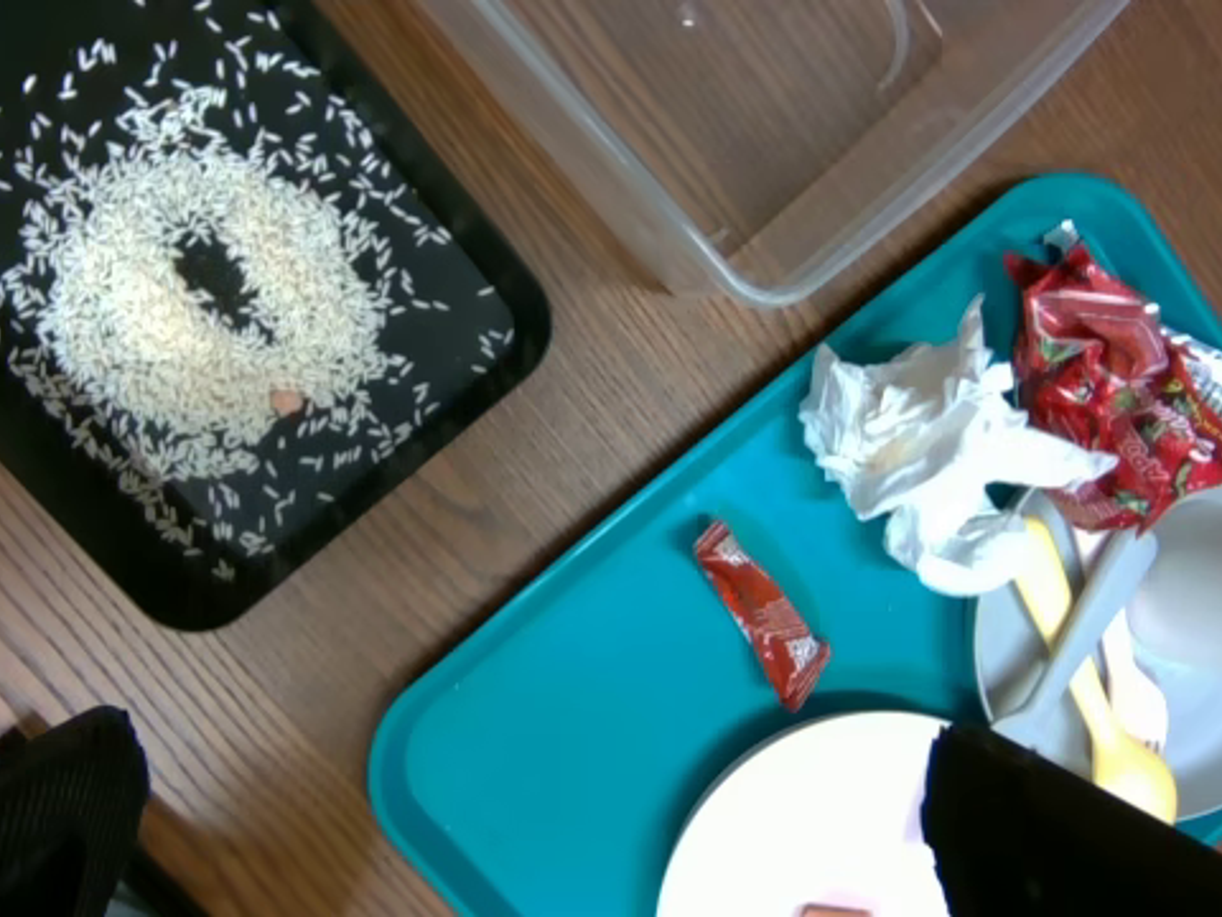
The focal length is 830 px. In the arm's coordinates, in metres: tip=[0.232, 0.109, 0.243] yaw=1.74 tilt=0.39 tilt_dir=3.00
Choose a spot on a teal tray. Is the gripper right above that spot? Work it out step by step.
Teal tray: at (561, 739)
Going straight down, the gripper lands at: (459, 489)
Error right in the image ≈ 0.044 m
Error up in the image ≈ -0.109 m
Image right, in the arm's axes = (cos(yaw), sin(yaw)) = (cos(1.74), sin(1.74)) = (-0.168, 0.986)
Image up, in the arm's axes = (-sin(yaw), cos(yaw)) = (-0.986, -0.168)
Move = error right * image right + error up * image up = 0.044 * (-0.168, 0.986) + (-0.109) * (-0.986, -0.168) = (0.100, 0.062) m
New position = tip + move = (0.232, 0.109) + (0.100, 0.062) = (0.332, 0.171) m
Distance to move = sqrt(0.100^2 + 0.062^2) = 0.118 m
Lined up (within 0.02 m)? 0.118 >= 0.02, so no
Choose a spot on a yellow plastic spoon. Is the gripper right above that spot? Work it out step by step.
Yellow plastic spoon: at (1131, 773)
Going straight down, the gripper lands at: (459, 489)
Error right in the image ≈ 0.292 m
Error up in the image ≈ -0.123 m
Image right, in the arm's axes = (cos(yaw), sin(yaw)) = (cos(1.74), sin(1.74)) = (-0.168, 0.986)
Image up, in the arm's axes = (-sin(yaw), cos(yaw)) = (-0.986, -0.168)
Move = error right * image right + error up * image up = 0.292 * (-0.168, 0.986) + (-0.123) * (-0.986, -0.168) = (0.072, 0.309) m
New position = tip + move = (0.232, 0.109) + (0.072, 0.309) = (0.304, 0.418) m
Distance to move = sqrt(0.072^2 + 0.309^2) = 0.317 m
Lined up (within 0.02 m)? 0.317 >= 0.02, so no
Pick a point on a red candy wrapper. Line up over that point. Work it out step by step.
Red candy wrapper: at (793, 653)
Going straight down, the gripper lands at: (459, 489)
Error right in the image ≈ 0.139 m
Error up in the image ≈ -0.068 m
Image right, in the arm's axes = (cos(yaw), sin(yaw)) = (cos(1.74), sin(1.74)) = (-0.168, 0.986)
Image up, in the arm's axes = (-sin(yaw), cos(yaw)) = (-0.986, -0.168)
Move = error right * image right + error up * image up = 0.139 * (-0.168, 0.986) + (-0.068) * (-0.986, -0.168) = (0.044, 0.148) m
New position = tip + move = (0.232, 0.109) + (0.044, 0.148) = (0.276, 0.257) m
Distance to move = sqrt(0.044^2 + 0.148^2) = 0.154 m
Lined up before the move (within 0.02 m)? 0.154 >= 0.02, so no
